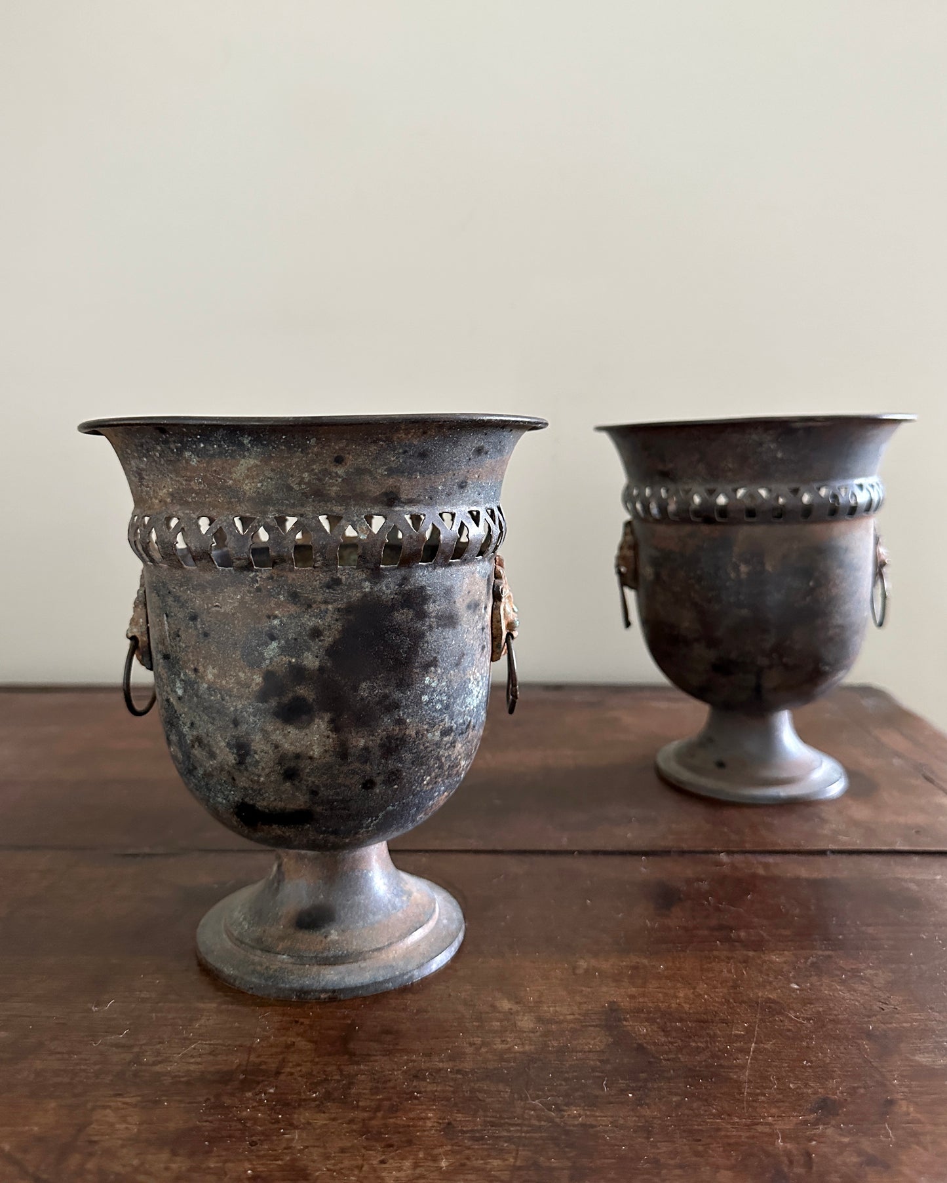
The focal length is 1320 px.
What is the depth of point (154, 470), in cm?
44.6
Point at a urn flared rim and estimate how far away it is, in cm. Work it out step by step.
Position in the image: (311, 422)
Edges: (80, 426), (546, 422)
Span in pixels = sqrt((546 - 80)^2 + (426 - 422)^2) = 466 px
Physical span: about 15.3 cm
Distance from the camera = focal length * physical span / span in pixels = 1320 * 15.3 / 466 = 43.3 cm
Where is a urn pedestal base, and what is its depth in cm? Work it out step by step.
Position in the image: (330, 927)
Edges: (198, 939), (461, 916)
Span in pixels = sqrt((461 - 198)^2 + (939 - 916)^2) = 264 px
Physical span: about 10.0 cm
Distance from the camera = focal length * physical span / span in pixels = 1320 * 10.0 / 264 = 50.0 cm
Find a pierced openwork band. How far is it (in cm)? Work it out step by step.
Position in the image: (316, 537)
Edges: (132, 541), (504, 534)
Span in pixels = sqrt((504 - 132)^2 + (541 - 534)^2) = 372 px
Physical span: about 12.5 cm
Distance from the camera = focal length * physical span / span in pixels = 1320 * 12.5 / 372 = 44.4 cm
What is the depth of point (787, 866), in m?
0.566
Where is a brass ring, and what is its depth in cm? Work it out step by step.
Position in the image: (128, 682)
Edges: (130, 638), (139, 714)
Span in pixels = sqrt((139 - 130)^2 + (714 - 638)^2) = 77 px
Physical span: about 2.9 cm
Distance from the camera = focal length * physical span / span in pixels = 1320 * 2.9 / 77 = 49.7 cm
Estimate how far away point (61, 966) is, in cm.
48.8
